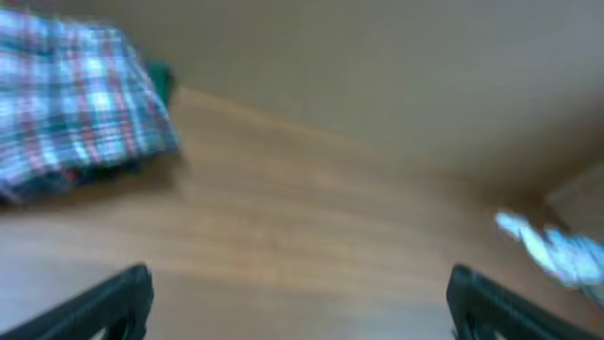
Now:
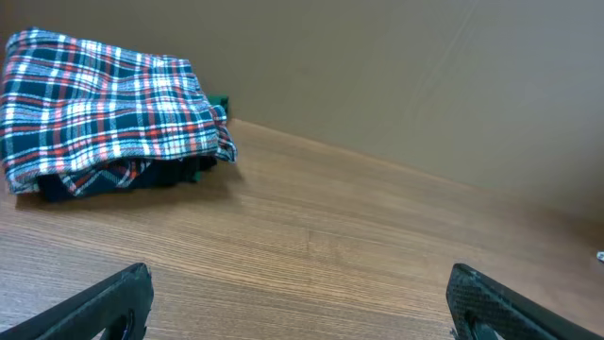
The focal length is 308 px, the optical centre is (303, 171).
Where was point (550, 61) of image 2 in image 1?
[482, 51]
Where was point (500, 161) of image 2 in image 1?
[431, 135]
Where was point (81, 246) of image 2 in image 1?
[28, 252]
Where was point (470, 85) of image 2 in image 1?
[410, 67]
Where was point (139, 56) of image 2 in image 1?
[62, 26]
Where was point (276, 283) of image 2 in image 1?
[216, 270]
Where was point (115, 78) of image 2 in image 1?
[37, 59]
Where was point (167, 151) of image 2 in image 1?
[106, 157]
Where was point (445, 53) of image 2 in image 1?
[389, 36]
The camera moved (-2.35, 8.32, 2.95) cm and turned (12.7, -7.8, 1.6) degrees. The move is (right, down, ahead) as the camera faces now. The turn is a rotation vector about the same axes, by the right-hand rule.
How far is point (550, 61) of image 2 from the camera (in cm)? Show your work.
In image 1: (482, 51)
Lens distortion: small
Without the rotation = (482, 51) rotated by (-12.7, 7.8, -1.6) degrees = (527, 112)
Disparity in y = 112 - 61 = 51 px
Pixels from centre = 112 - 171 = -59 px
Depth = (focal length × move down - pixels from centre × move ahead) / disparity = (308 × 8.32 - (-59) × 2.95) / 51 = (2562.56 - (-174.05)) / 51 = 2736.61 / 51 = 53.7 cm
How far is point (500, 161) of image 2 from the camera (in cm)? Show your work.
In image 1: (431, 135)
Lens distortion: small
Without the rotation = (431, 135) rotated by (-12.7, 7.8, -1.6) degrees = (483, 199)
Disparity in y = 199 - 161 = 38 px
Pixels from centre = 199 - 171 = 28 px
Depth = (focal length × move down - pixels from centre × move ahead) / disparity = (308 × 8.32 - 28 × 2.95) / 38 = (2562.56 - 82.6) / 38 = 2479.96 / 38 = 65.3 cm
